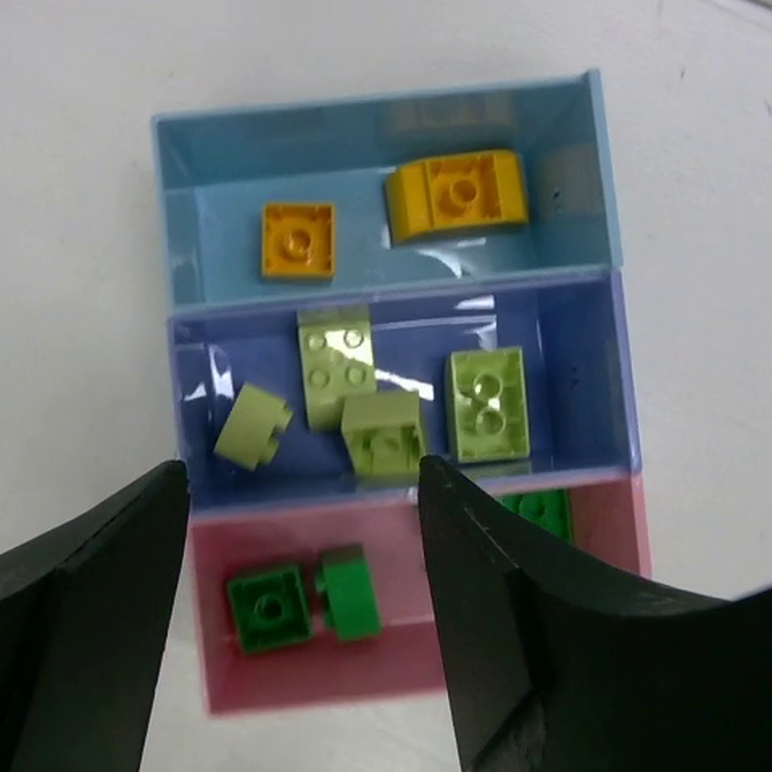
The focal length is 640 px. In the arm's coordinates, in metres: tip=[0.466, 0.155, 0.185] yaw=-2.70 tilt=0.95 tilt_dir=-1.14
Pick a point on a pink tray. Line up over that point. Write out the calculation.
Pink tray: pixel (398, 663)
Going straight down, the gripper lands at: (311, 455)
Error right in the image ≈ 0.035 m
Error up in the image ≈ -0.083 m
Image right, in the arm's axes = (cos(yaw), sin(yaw)) = (cos(-2.70), sin(-2.70)) = (-0.904, -0.427)
Image up, in the arm's axes = (-sin(yaw), cos(yaw)) = (0.427, -0.904)
Move = error right × image right + error up × image up = 0.035 × (-0.904, -0.427) + (-0.083) × (0.427, -0.904) = (-0.067, 0.060) m
New position = tip + move = (0.466, 0.155) + (-0.067, 0.060) = (0.399, 0.215) m
Distance to move = √((-0.067)² + 0.060²) = 0.090 m
Lined up before the move (within 0.02 m)? 0.090 ≥ 0.02, so no
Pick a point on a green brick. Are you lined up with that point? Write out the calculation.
Green brick: pixel (485, 381)
Going straight down, the gripper lands at: (311, 455)
Error right in the image ≈ 0.077 m
Error up in the image ≈ 0.032 m
Image right, in the arm's axes = (cos(yaw), sin(yaw)) = (cos(-2.70), sin(-2.70)) = (-0.904, -0.427)
Image up, in the arm's axes = (-sin(yaw), cos(yaw)) = (0.427, -0.904)
Move = error right × image right + error up × image up = 0.077 × (-0.904, -0.427) + 0.032 × (0.427, -0.904) = (-0.056, -0.062) m
New position = tip + move = (0.466, 0.155) + (-0.056, -0.062) = (0.410, 0.093) m
Distance to move = √((-0.056)² + (-0.062)²) = 0.084 m
Lined up (within 0.02 m)? 0.084 ≥ 0.02, so no
